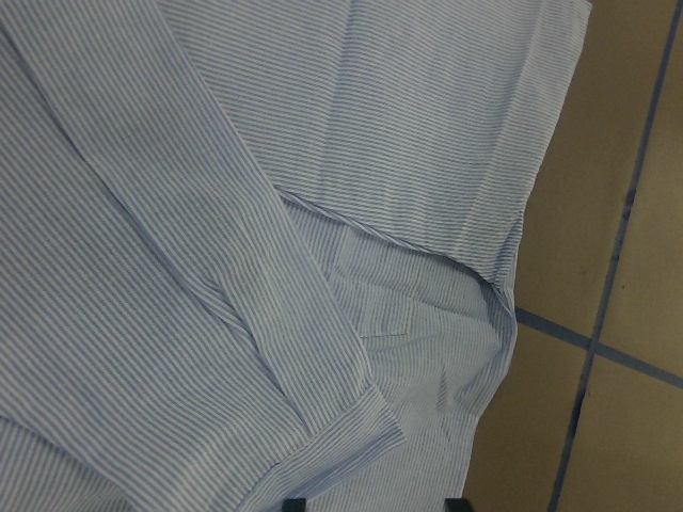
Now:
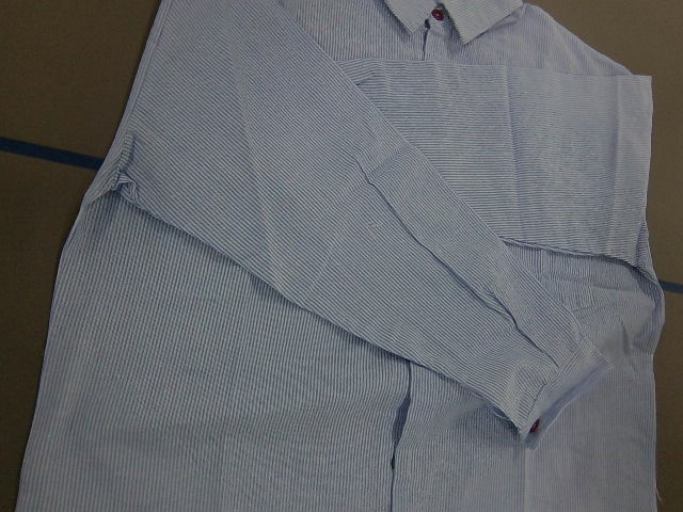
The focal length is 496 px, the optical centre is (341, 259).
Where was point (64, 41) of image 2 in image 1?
out of view
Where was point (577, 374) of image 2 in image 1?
[344, 448]
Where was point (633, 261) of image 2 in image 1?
[488, 275]
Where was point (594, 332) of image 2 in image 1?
[396, 377]
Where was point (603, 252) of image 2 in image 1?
[446, 251]
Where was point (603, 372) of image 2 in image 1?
[388, 448]
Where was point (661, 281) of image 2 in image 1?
[520, 310]
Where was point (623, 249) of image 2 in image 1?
[479, 252]
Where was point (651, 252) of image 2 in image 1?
[517, 266]
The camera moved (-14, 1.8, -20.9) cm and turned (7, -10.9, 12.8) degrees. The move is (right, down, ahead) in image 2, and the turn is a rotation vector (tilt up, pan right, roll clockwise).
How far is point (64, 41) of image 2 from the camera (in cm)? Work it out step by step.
Match in image 1: out of view, so can't triangulate
Depth by eye ≈ 36.8 cm
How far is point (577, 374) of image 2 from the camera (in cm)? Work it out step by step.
Match in image 1: (344, 448)
Lens distortion: small
Without the rotation = (344, 448) rotated by (-7, 10.9, -12.8) degrees = (495, 511)
Parallax in y = 511 − 374 = 137 px
Pixels from centre = 511 − 259 = 252 px
Depth = (focal length × move down − pixels from centre × move ahead) / parallax = (496 × 1.8 − 252 × (-20.9)) / 137 = (892.8 − (-5266.8)) / 137 = 6159.6 / 137 = 45.0 cm
